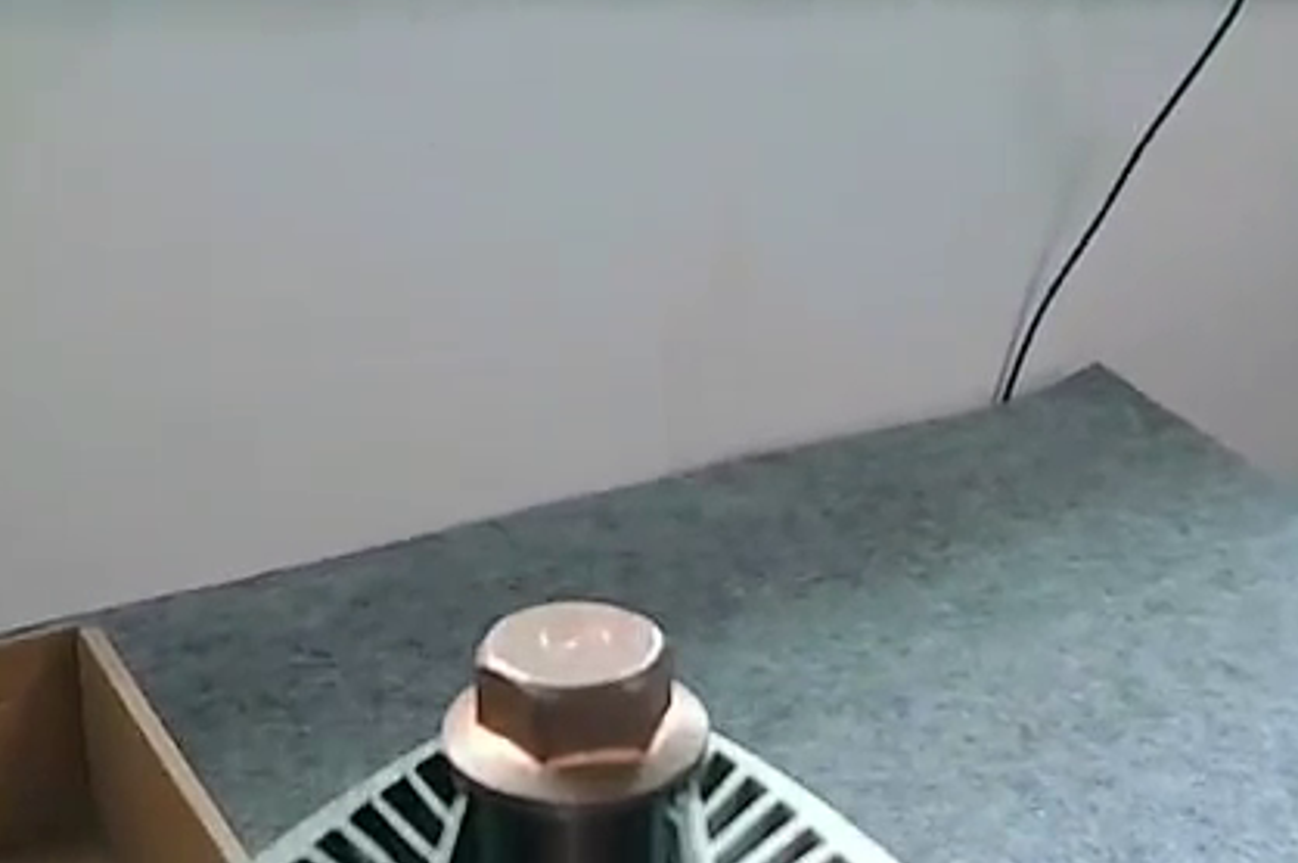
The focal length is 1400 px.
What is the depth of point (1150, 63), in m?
0.654
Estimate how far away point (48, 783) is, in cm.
37.3
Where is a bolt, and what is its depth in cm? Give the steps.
Location: (576, 731)
Edge pixels: (476, 679), (674, 697)
Size in the image = sqrt((674 - 476)^2 + (697 - 679)^2) = 199 px
Real size: about 1.6 cm
Distance from the camera = focal length * real size / size in the image = 1400 * 1.6 / 199 = 11.3 cm
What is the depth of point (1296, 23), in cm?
69.9
